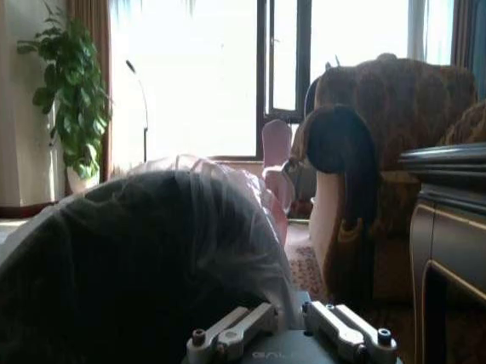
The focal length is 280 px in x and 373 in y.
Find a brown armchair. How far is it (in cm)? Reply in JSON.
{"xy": [382, 108], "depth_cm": 163.6}
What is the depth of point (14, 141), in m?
2.886
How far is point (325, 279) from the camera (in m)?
1.231
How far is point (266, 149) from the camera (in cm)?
363.6
